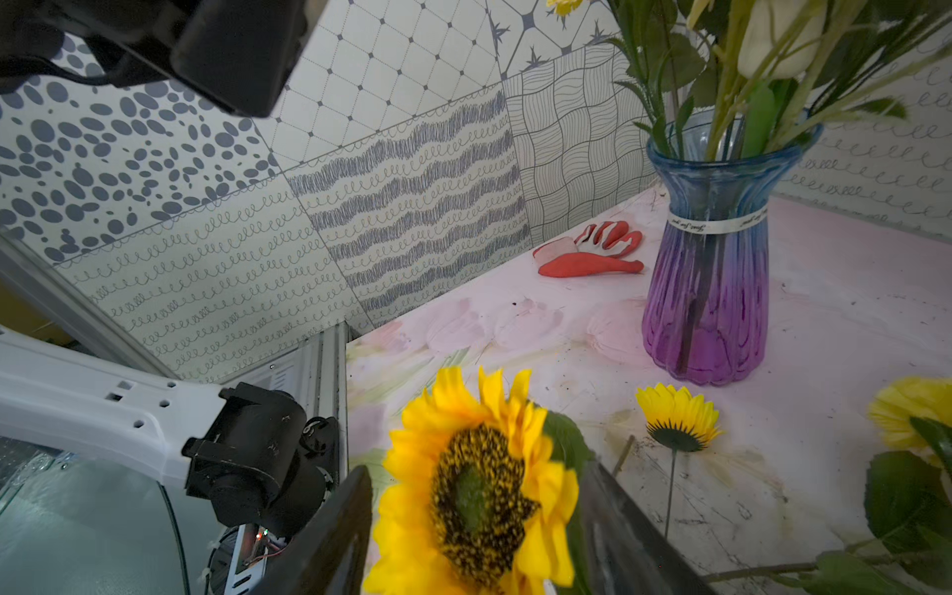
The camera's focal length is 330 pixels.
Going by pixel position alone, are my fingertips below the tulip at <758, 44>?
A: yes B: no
A
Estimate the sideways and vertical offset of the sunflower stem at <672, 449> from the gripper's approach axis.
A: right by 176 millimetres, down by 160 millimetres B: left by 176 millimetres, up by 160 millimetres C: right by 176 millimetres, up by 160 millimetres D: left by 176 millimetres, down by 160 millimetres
A
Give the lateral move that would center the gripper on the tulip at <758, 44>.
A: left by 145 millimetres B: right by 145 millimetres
B
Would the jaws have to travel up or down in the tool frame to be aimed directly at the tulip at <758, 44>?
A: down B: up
B
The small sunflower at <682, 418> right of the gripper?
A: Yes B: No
A
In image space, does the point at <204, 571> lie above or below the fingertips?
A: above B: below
B
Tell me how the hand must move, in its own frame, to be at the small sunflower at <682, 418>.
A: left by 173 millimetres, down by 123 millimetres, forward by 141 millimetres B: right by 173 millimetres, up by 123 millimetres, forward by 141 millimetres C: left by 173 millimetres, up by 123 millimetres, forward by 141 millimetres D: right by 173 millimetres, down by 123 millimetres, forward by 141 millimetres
D
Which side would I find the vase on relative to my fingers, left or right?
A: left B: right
B
